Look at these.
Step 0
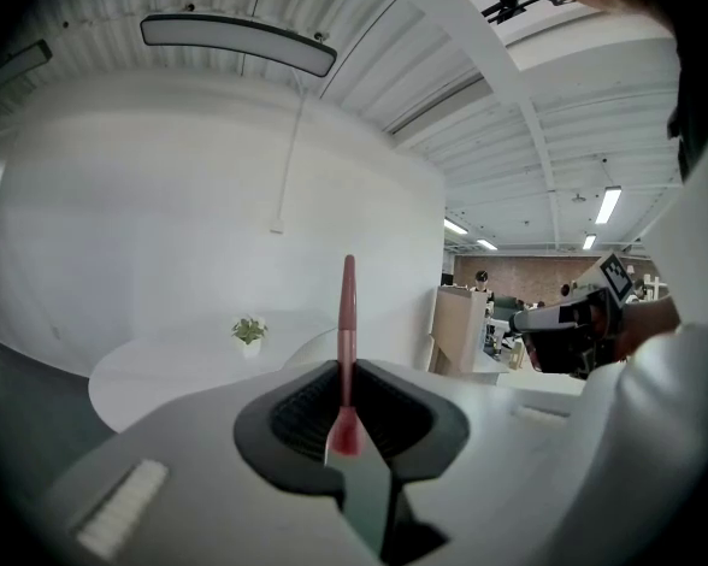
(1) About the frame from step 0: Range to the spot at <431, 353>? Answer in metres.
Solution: 2.20 m
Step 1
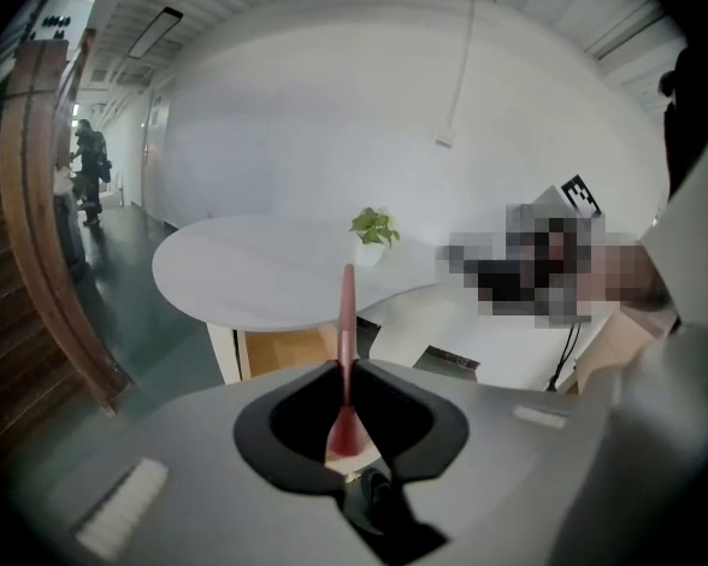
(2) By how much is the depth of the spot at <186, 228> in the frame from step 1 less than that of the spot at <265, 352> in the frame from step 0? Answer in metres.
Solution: 0.23 m
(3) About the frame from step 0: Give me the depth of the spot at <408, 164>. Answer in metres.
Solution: 1.76 m
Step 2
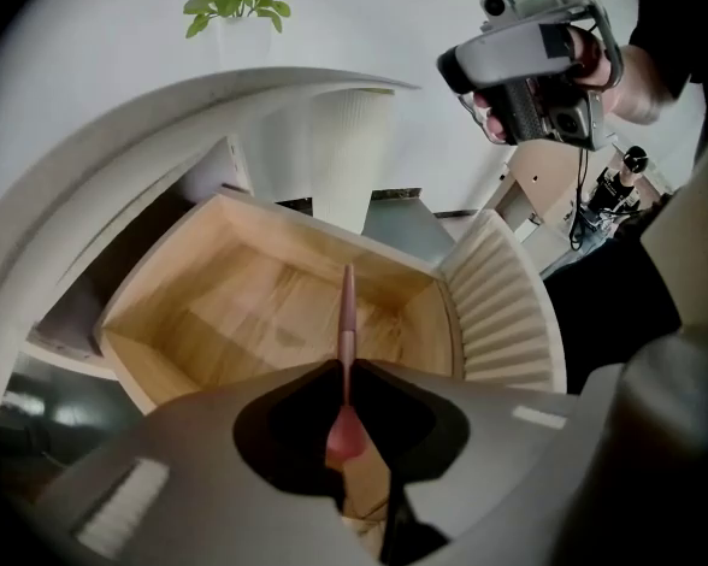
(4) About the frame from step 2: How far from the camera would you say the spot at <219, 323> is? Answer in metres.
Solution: 0.19 m
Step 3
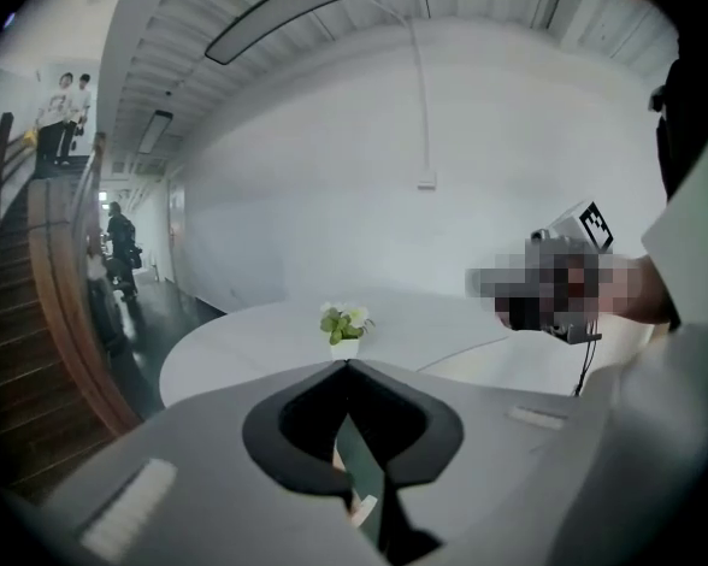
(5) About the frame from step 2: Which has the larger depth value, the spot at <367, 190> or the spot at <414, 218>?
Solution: the spot at <414, 218>
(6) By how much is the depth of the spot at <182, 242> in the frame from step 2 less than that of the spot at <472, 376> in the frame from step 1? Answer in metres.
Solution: 1.00 m
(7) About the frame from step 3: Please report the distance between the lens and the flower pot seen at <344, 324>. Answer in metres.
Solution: 0.38 m
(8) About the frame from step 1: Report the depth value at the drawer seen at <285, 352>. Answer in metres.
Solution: 0.43 m
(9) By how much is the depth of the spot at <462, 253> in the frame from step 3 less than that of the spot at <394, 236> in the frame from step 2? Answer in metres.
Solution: 0.20 m
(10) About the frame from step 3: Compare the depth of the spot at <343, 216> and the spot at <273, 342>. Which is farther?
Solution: the spot at <343, 216>
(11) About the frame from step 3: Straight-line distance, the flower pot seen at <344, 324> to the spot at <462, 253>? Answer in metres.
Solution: 0.77 m
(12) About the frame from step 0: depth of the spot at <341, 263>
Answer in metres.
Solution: 1.43 m
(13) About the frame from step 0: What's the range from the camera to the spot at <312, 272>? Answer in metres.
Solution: 1.32 m
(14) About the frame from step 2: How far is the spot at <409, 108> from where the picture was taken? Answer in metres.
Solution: 0.70 m
